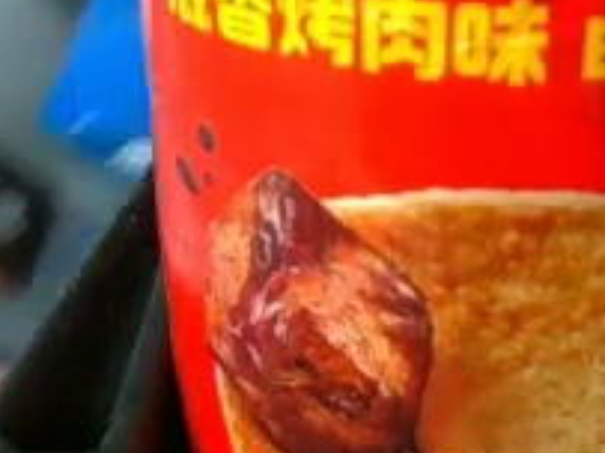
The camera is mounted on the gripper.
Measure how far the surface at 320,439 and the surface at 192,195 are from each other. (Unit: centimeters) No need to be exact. 2 cm or so.
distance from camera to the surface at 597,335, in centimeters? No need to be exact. It's about 7 cm away.
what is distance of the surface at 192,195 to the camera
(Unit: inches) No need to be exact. Estimated at 3 in.
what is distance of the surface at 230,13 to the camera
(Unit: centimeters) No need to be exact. Around 7 cm.
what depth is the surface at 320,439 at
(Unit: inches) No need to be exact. Roughly 3 in from the viewpoint.
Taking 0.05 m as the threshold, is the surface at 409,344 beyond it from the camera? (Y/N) Y
